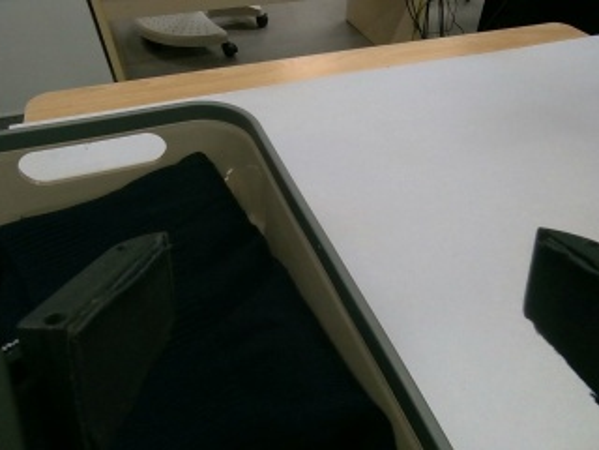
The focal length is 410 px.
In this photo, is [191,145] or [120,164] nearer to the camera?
[191,145]

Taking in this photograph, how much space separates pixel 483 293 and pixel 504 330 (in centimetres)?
2.9

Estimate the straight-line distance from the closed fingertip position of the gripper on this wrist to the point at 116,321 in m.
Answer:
0.062

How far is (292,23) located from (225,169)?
2.017 meters

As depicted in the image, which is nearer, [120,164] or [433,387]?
[433,387]

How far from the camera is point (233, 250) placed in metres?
0.239

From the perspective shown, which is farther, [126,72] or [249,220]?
[126,72]

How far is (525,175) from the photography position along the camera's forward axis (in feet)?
1.180

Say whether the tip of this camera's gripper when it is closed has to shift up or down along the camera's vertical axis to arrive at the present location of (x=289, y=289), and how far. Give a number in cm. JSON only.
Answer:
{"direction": "down", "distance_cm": 2.6}

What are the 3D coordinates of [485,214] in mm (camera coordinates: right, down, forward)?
(150, -8, 324)

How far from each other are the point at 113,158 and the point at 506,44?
22.41 inches

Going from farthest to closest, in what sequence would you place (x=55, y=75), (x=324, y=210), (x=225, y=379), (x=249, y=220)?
(x=55, y=75), (x=324, y=210), (x=249, y=220), (x=225, y=379)

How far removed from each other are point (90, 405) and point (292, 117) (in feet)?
1.227

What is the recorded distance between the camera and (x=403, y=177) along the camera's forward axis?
0.352m

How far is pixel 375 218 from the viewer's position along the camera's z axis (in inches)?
12.51

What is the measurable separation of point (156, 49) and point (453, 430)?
6.358 feet

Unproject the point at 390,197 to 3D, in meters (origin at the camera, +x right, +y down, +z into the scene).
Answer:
(0.075, -0.022, 0.335)

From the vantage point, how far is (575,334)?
7.8 cm

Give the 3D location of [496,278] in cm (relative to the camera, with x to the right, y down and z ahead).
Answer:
(13.9, 3.8, 28.2)

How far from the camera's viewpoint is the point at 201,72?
0.504 meters

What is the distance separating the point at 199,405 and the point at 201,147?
166 millimetres

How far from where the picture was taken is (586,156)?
381mm

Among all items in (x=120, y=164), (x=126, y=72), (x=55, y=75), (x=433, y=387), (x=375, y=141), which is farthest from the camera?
(x=126, y=72)

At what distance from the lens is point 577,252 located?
77 millimetres

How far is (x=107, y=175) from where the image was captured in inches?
10.35

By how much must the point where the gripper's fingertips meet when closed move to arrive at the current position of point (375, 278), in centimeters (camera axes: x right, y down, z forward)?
(4.0, 2.9, 16.6)

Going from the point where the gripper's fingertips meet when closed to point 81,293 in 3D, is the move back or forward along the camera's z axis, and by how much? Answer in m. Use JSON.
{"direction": "back", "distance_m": 0.047}
